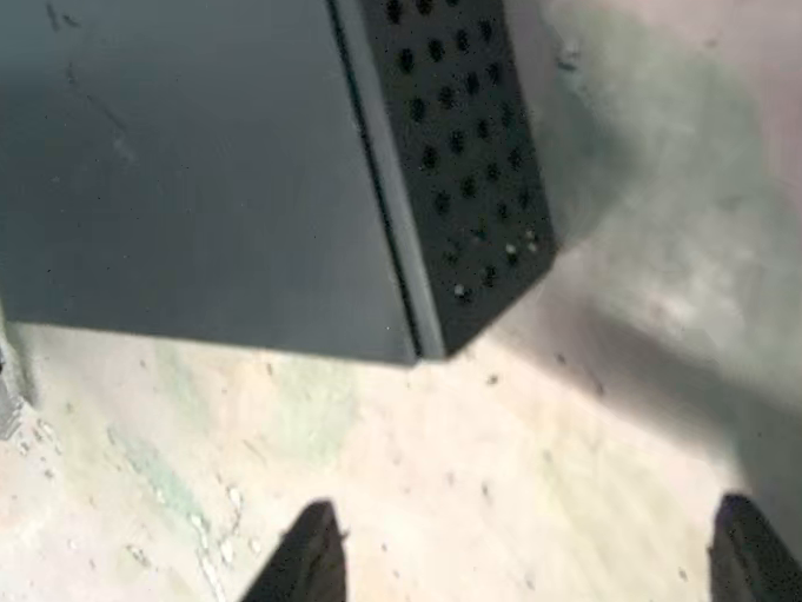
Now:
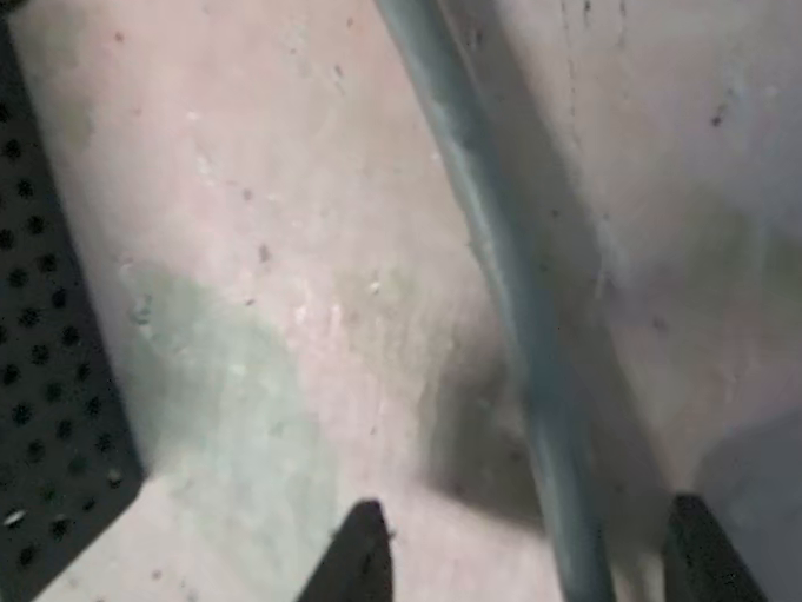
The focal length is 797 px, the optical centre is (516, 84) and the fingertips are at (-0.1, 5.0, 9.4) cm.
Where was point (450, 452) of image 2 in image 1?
out of view
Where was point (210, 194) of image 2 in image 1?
out of view
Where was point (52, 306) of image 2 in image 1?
[480, 35]
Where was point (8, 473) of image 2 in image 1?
[447, 202]
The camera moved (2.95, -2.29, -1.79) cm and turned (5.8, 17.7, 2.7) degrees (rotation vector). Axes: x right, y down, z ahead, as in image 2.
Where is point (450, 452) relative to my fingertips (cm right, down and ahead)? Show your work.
Same point in image 1: out of view, so can't triangulate
Depth ~ 10.3 cm
Right of the camera ~ -0.9 cm
Down from the camera ~ 4.4 cm
From the fingertips = (right, down, depth) - fingertips = (-0.9, 4.4, 10.3) - (-0.1, 5.0, 9.4) = (-0.8, -0.6, 0.9) cm
Between the fingers? maybe
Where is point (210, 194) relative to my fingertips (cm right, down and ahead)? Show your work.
Same point in image 1: out of view, so can't triangulate
Depth ~ 10.5 cm
Right of the camera = (x - centre x) * depth / focal length = (210 - 516) * 10.5 / 797 = -4.0 cm
Down from the camera = (y - centre y) * depth / focal length = (194 - 84) * 10.5 / 797 = 1.4 cm
From the fingertips = (right, down, depth) - fingertips = (-4.0, 1.4, 10.5) - (-0.1, 5.0, 9.4) = (-3.9, -3.6, 1.1) cm
Between the fingers? no
